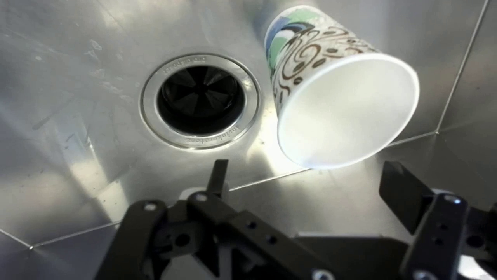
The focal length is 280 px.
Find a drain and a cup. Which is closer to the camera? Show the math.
Drain: at (199, 103), depth ≈ 32.1 cm
Cup: at (346, 88), depth ≈ 16.3 cm
Compare the depths: 16.3 < 32.1
Closer to the camera: cup
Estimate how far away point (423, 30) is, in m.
0.274
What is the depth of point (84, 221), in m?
0.376
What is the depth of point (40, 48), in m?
0.218
